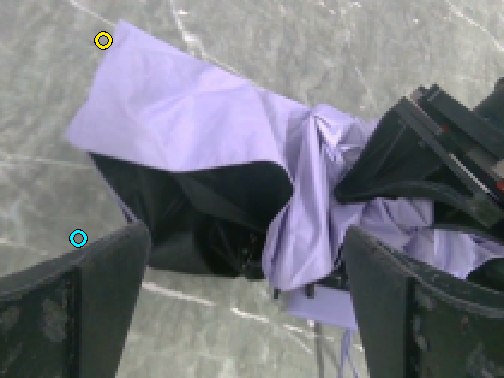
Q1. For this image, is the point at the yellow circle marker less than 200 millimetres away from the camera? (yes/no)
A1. no

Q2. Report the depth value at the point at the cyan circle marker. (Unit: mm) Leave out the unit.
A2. 270

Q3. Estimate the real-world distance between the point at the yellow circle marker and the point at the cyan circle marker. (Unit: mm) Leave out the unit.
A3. 192

